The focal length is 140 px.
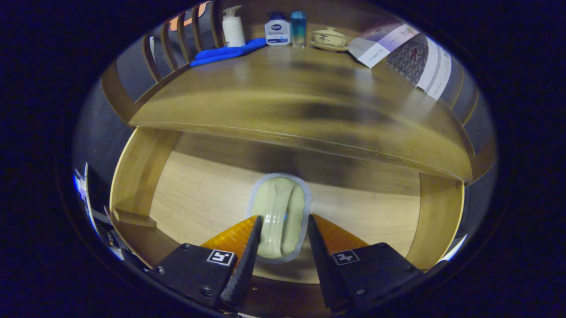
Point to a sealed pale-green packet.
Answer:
(279, 211)

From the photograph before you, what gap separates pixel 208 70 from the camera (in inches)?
6.12

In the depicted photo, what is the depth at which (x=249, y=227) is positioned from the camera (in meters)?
0.114

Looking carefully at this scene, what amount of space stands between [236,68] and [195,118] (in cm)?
11.6

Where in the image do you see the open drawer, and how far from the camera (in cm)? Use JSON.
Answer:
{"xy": [199, 194], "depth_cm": 18.0}

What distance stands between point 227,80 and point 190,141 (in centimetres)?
16.7

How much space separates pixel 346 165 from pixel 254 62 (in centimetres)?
22.1

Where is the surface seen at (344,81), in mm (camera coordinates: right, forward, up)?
(61, 119, 97)

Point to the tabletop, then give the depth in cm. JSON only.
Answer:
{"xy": [287, 101], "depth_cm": 10.0}

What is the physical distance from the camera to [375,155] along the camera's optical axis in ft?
0.260

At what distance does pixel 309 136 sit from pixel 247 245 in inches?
3.74

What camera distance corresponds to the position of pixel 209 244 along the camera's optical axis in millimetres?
72

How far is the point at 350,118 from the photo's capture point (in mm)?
92

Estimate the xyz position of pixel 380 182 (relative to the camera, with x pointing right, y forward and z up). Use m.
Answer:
(0.146, 0.184, -0.038)

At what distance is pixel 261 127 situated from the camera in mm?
88

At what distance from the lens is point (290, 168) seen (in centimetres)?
19.6

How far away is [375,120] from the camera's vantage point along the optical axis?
9.1cm

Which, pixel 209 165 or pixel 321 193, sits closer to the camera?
pixel 321 193

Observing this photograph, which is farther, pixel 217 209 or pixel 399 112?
pixel 217 209

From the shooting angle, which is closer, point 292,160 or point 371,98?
point 371,98
